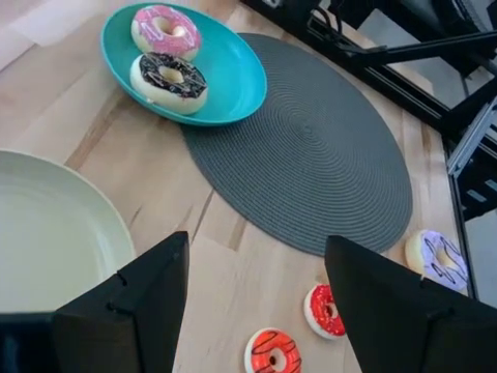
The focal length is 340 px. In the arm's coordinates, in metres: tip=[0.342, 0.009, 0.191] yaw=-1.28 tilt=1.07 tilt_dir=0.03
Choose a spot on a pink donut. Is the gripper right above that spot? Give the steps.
Pink donut: at (165, 30)
Where the gripper would land: (138, 356)
Gap right in the image ≈ -0.040 m (measured parallel to the ground, though from here the point appears right of the landing spot)
Gap up in the image ≈ 0.330 m
Image right, in the arm's axes = (cos(yaw), sin(yaw)) = (cos(-1.28), sin(-1.28)) = (0.287, -0.958)
Image up, in the arm's axes = (-sin(yaw), cos(yaw)) = (0.958, 0.287)
Move = gap right × image right + gap up × image up = -0.040 × (0.287, -0.958) + 0.330 × (0.958, 0.287) = (0.305, 0.133) m
Goal = tip + move = (0.342, 0.009) + (0.305, 0.133) = (0.647, 0.142) m
Length of the move = √(0.305² + 0.133²) = 0.333 m
Lined up (within 0.02 m)? 0.333 ≥ 0.02, so no
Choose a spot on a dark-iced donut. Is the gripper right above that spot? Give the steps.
Dark-iced donut: at (169, 79)
Where the gripper would land: (138, 356)
Gap right in the image ≈ -0.025 m (measured parallel to the ground, though from here the point appears right of the landing spot)
Gap up in the image ≈ 0.237 m
Image right, in the arm's axes = (cos(yaw), sin(yaw)) = (cos(-1.28), sin(-1.28)) = (0.287, -0.958)
Image up, in the arm's axes = (-sin(yaw), cos(yaw)) = (0.958, 0.287)
Move = gap right × image right + gap up × image up = -0.025 × (0.287, -0.958) + 0.237 × (0.958, 0.287) = (0.220, 0.092) m
Goal = tip + move = (0.342, 0.009) + (0.220, 0.092) = (0.562, 0.101) m
Length of the move = √(0.220² + 0.092²) = 0.238 m
Lined up (within 0.02 m)? 0.238 ≥ 0.02, so no
